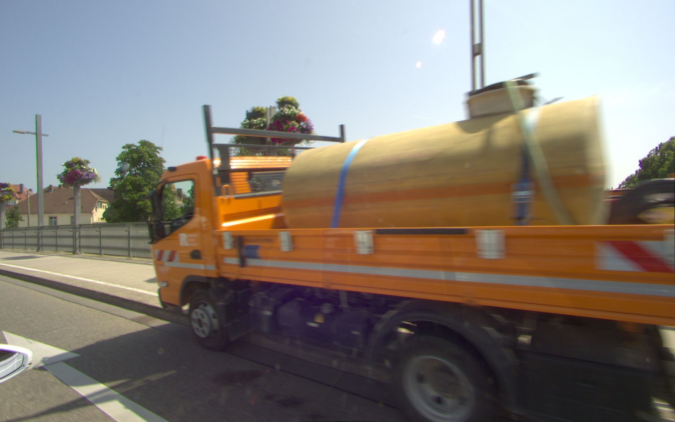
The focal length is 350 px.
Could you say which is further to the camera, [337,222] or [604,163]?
[337,222]

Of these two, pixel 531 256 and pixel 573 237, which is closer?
pixel 531 256

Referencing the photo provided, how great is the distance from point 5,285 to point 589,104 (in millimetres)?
11748

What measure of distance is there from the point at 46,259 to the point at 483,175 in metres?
16.7

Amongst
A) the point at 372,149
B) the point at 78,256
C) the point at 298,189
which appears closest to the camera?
the point at 372,149

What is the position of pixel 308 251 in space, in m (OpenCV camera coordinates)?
(-0.23, 0.26, 2.67)

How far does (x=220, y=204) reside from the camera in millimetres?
3331

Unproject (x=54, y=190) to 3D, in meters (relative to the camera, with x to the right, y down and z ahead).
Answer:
(-59.20, -5.38, 72.06)

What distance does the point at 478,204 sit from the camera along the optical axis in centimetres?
237

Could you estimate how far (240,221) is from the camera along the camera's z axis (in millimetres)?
3536

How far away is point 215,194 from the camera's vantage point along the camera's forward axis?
3.66 m

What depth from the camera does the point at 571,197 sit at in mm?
2070

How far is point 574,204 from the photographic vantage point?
207 centimetres

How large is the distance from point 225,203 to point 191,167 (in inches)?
33.1

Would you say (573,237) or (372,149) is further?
(372,149)

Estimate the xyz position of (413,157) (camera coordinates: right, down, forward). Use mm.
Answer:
(582, -444, 2661)

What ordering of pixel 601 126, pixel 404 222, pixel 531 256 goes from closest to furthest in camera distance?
pixel 531 256
pixel 601 126
pixel 404 222

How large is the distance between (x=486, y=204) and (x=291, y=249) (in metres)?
1.46

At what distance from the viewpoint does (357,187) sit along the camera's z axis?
9.30 ft

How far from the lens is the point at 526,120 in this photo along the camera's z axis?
2259 mm

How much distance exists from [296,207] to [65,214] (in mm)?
84662

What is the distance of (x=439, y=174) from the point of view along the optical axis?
2498 millimetres

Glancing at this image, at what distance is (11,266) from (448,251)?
1467 centimetres
